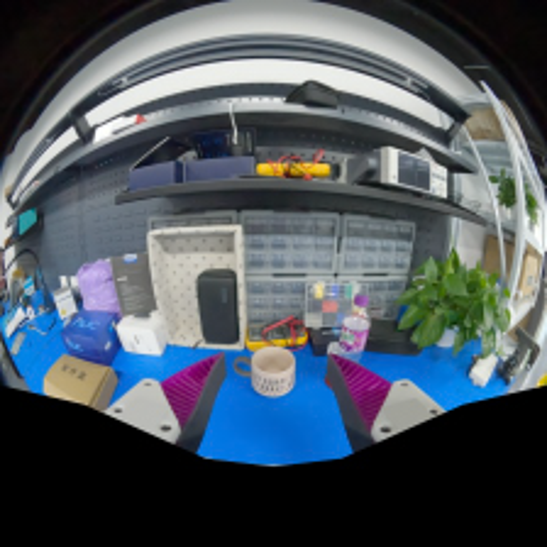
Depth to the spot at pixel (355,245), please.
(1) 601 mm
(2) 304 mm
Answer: 1
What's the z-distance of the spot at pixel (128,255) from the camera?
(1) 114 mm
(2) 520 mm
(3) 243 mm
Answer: 2
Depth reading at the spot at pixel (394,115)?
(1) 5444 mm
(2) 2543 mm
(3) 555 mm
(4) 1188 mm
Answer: 3
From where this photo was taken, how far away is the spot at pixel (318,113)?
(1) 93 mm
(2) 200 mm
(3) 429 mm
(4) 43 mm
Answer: 3
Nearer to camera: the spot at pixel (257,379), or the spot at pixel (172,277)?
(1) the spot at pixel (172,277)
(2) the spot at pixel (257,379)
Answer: 2
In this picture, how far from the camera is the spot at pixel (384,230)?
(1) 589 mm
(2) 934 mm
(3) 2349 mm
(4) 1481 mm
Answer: 1
